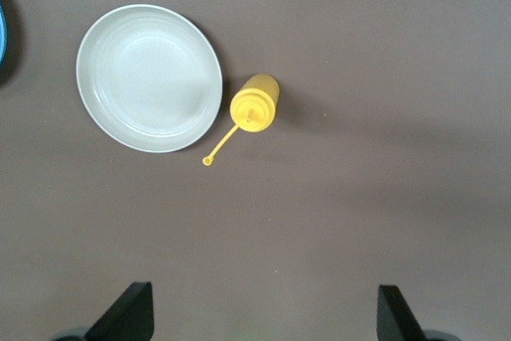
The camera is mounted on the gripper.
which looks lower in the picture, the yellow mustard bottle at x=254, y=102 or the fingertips The fingertips
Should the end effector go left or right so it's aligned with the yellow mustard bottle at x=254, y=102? Left
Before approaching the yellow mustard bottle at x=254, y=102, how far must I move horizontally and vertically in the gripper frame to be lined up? Left: 0.028 meters, then up: 0.084 meters
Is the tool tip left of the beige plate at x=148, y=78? No
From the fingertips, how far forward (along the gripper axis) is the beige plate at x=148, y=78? 0.389 meters
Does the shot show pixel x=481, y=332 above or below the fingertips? Below
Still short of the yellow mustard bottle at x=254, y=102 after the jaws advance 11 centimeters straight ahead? Yes
